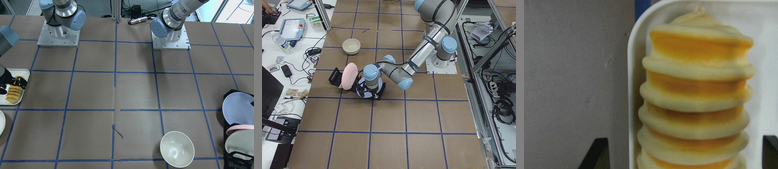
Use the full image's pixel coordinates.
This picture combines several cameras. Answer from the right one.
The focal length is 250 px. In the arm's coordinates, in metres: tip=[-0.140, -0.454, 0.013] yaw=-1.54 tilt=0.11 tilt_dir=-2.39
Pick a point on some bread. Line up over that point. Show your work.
Bread: pixel (696, 95)
Spot straight below the gripper: (683, 142)
Offset right in the image ~ 0.003 m
Offset up in the image ~ 0.041 m
Image right, in the arm's axes = (cos(yaw), sin(yaw)) = (cos(-1.54), sin(-1.54)) = (0.031, -1.000)
Image up, in the arm's axes = (-sin(yaw), cos(yaw)) = (1.000, 0.031)
Move = offset right * image right + offset up * image up = 0.003 * (0.031, -1.000) + 0.041 * (1.000, 0.031) = (0.041, -0.002) m
Goal = tip + move = (-0.140, -0.454) + (0.041, -0.002) = (-0.099, -0.456) m
Distance to move = sqrt(0.041**2 + (-0.002)**2) = 0.041 m
Lined up before moving (within 0.02 m)? 0.041 >= 0.02, so no
